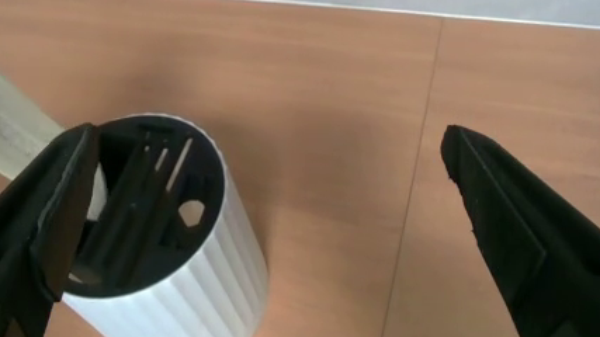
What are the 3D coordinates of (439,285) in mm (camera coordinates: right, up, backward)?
(126, -108, -451)

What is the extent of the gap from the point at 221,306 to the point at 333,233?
173mm

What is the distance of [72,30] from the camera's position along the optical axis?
2.309ft

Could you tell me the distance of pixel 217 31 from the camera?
2.181 feet

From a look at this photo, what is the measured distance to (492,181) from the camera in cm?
10.4

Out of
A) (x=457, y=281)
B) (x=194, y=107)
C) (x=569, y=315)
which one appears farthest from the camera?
(x=194, y=107)

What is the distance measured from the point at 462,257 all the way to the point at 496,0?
1.126ft

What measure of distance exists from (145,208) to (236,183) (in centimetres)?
22.6

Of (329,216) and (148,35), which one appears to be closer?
(329,216)

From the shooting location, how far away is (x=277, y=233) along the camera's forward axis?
487 millimetres

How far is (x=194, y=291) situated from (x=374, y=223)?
238 mm

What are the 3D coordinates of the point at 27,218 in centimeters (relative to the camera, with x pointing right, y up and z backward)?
(-5.1, -0.9, -8.0)

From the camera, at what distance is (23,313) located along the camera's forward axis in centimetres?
7.4

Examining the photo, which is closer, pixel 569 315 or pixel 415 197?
pixel 569 315

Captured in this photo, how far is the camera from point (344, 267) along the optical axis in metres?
0.465

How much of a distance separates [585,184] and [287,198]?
0.295 m

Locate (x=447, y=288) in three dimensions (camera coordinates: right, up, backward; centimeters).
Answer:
(13.3, -11.0, -44.9)

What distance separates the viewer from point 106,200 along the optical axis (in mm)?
303

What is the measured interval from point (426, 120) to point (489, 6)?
0.195 meters

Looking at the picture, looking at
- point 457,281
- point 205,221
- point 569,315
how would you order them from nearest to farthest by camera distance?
1. point 569,315
2. point 205,221
3. point 457,281

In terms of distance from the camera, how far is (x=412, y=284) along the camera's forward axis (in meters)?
0.454

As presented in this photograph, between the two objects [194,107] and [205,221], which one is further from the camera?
[194,107]

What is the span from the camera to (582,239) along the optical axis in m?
0.089
